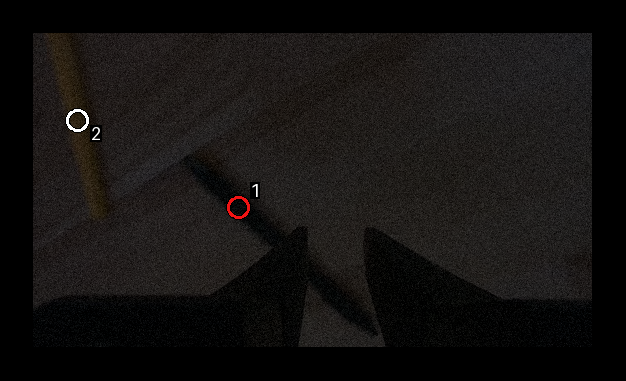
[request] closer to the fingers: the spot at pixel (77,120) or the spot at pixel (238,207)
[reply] spot at pixel (238,207)
